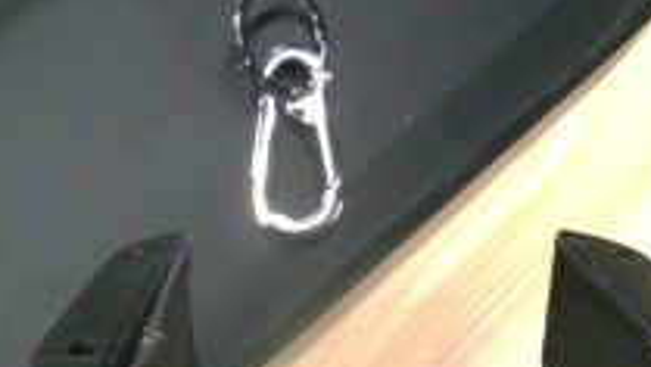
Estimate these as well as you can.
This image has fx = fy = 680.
Tell me if the silver carabiner is beyond 0.1 meters from the camera. Reply YES or NO. -> YES
